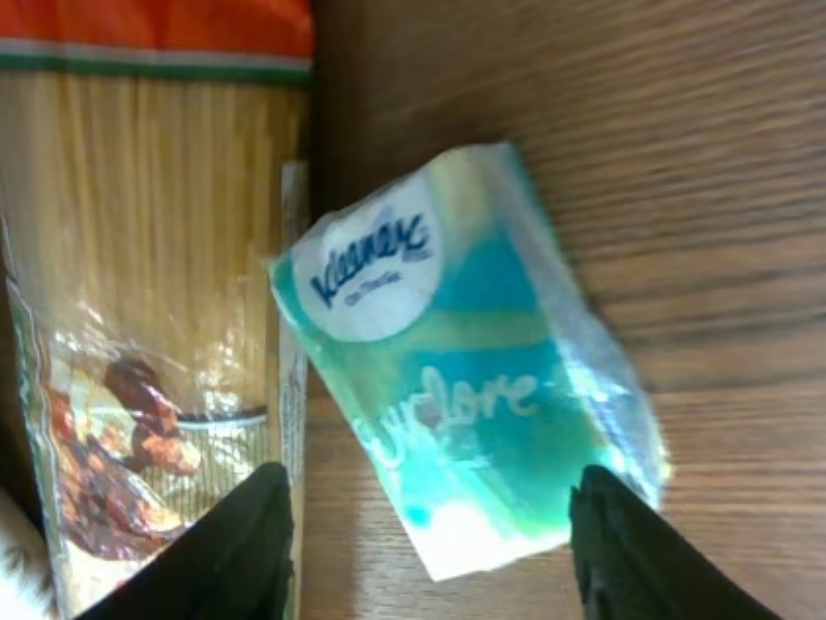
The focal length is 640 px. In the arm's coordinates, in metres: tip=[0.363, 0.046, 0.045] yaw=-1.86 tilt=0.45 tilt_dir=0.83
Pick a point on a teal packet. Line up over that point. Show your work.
Teal packet: pixel (476, 371)
Spot straight below the gripper: (480, 428)
Offset right in the image ≈ -0.001 m
Offset up in the image ≈ 0.011 m
Image right, in the arm's axes = (cos(yaw), sin(yaw)) = (cos(-1.86), sin(-1.86)) = (-0.285, -0.958)
Image up, in the arm's axes = (-sin(yaw), cos(yaw)) = (0.958, -0.285)
Move = offset right × image right + offset up × image up = -0.001 × (-0.285, -0.958) + 0.011 × (0.958, -0.285) = (0.011, -0.002) m
Target = tip + move = (0.363, 0.046) + (0.011, -0.002) = (0.374, 0.044) m
Length of the move = √(0.011² + (-0.002)²) = 0.011 m
Lined up before moving (within 0.02 m)? 0.011 < 0.02, so yes
